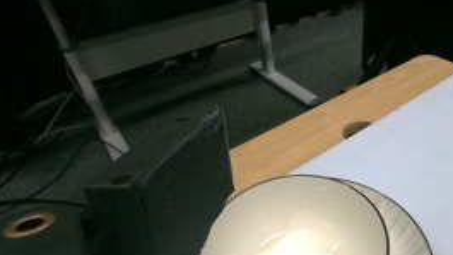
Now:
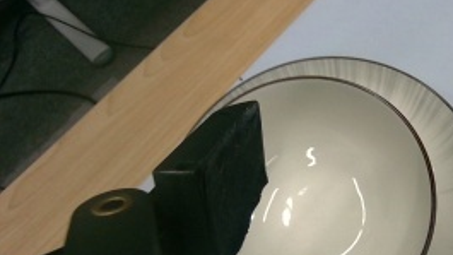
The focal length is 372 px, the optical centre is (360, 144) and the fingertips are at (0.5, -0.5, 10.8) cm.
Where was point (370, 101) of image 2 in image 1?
[354, 197]
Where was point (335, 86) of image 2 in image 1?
[334, 183]
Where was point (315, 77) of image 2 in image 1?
[321, 175]
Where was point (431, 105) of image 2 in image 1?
[403, 221]
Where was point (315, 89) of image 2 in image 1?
[319, 183]
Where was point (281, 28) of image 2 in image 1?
[303, 162]
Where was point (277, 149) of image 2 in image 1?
[284, 228]
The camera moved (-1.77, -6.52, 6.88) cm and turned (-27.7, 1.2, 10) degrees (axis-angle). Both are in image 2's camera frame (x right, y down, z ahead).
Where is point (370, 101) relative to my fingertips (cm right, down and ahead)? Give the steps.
Match in image 1: (354, 197)
Lens distortion: small
Without the rotation = (354, 197) rotated by (27.7, -1.2, -10) degrees = (339, 14)
Parallax in y = 14 - 101 = -87 px
Pixels from centre = 14 - 144 = -130 px
Depth = (focal length · move down - pixels from centre · move ahead) / parallax = (372 · (-6.52) - (-130) · 6.88) / (-87) = (-2425.44 - (-894.4)) / (-87) = -1531.04 / (-87) = 17.6 cm
Right of the camera = (x - centre x) · depth / focal length = (370 - 360) · 17.6 / 372 = 0.5 cm
Down from the camera = (y - centre y) · depth / focal length = (101 - 144) · 17.6 / 372 = -2.0 cm
Offset = (right, down, depth) - fingertips = (0.5, -2.0, 17.6) - (0.5, -0.5, 10.8) = (0.0, -1.5, 6.8) cm
Would the fingertips close on that exact spot? no
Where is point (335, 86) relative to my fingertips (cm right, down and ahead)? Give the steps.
Match in image 1: (334, 183)
Lens distortion: small
Without the rotation = (334, 183) rotated by (27.7, -1.2, -10) degrees = (315, 2)
Parallax in y = 2 - 86 = -84 px
Pixels from centre = 2 - 144 = -142 px
Depth = (focal length · move down - pixels from centre · move ahead) / parallax = (372 · (-6.52) - (-142) · 6.88) / (-84) = (-2425.44 - (-976.96)) / (-84) = -1448.48 / (-84) = 17.2 cm
Right of the camera = (x - centre x) · depth / focal length = (335 - 360) · 17.2 / 372 = -1.2 cm
Down from the camera = (y - centre y) · depth / focal length = (86 - 144) · 17.2 / 372 = -2.7 cm
Offset = (right, down, depth) - fingertips = (-1.2, -2.7, 17.2) - (0.5, -0.5, 10.8) = (-1.7, -2.2, 6.4) cm
Would the fingertips close on that exact spot? no
